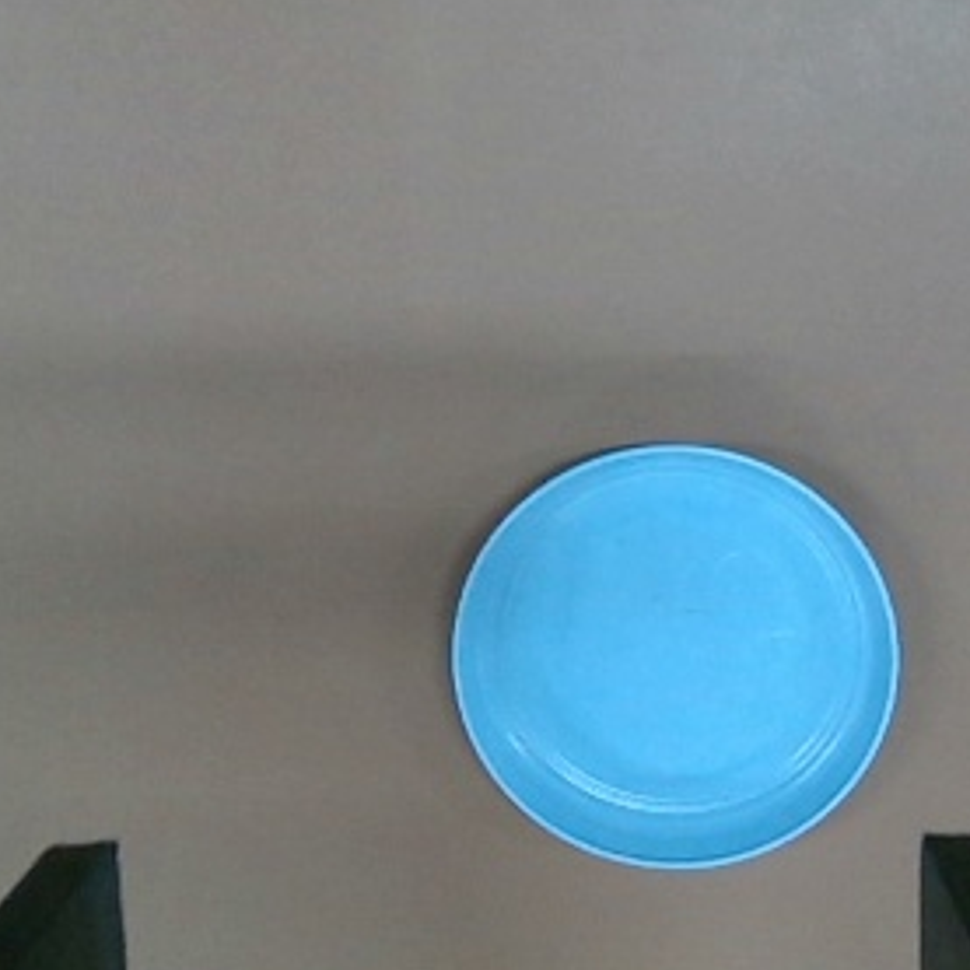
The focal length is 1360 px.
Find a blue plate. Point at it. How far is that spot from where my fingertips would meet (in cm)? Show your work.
Where the fingertips would meet: pixel (521, 863), depth ≈ 16.4 cm
Blue plate: pixel (677, 628), depth ≈ 62.2 cm
Forward = object depth - fingertip depth = 62.2 - 16.4 = 45.8 cm
Right of the fingertips ≈ 4.2 cm
Down from the fingertips ≈ 5.9 cm
Distance = √(forward² + right² + down²) = √(45.8² + 4.2² + 5.9²) = 46.4 cm
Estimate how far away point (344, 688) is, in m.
0.637
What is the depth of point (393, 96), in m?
0.592
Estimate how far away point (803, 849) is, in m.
0.640
